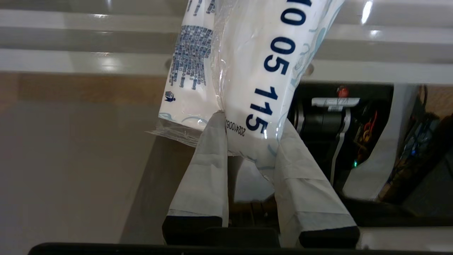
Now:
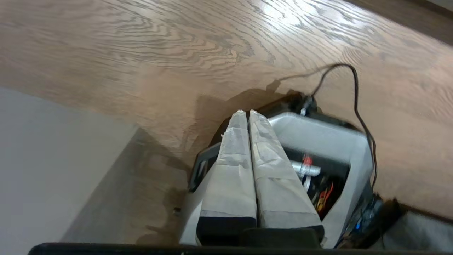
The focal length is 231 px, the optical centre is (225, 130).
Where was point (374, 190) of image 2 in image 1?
[427, 110]
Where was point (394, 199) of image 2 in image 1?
[452, 113]
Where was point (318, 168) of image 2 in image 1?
[357, 99]
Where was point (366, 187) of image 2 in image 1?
[416, 107]
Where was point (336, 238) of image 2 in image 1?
[388, 169]
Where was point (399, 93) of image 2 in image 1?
out of view
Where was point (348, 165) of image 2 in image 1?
[390, 85]
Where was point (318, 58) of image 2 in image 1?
out of view
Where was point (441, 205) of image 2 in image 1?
out of view
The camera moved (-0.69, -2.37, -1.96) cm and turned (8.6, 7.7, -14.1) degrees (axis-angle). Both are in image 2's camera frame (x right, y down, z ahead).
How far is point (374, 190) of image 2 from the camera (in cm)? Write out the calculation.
Match in image 1: (427, 110)
Lens distortion: small
Corrected for the turn = (427, 110) rotated by (-8.6, -7.7, 14.1) degrees = (375, 187)
Disparity in y = 187 − 190 = -3 px, too small to triangulate
Depth by eye ≈ 101.1 cm
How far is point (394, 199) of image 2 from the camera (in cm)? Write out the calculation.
Match in image 1: (452, 113)
Lens distortion: small
Corrected for the turn = (452, 113) rotated by (-8.6, -7.7, 14.1) degrees = (395, 195)
Disparity in y = 195 − 199 = -4 px, too small to triangulate
Depth by eye ≈ 104.0 cm
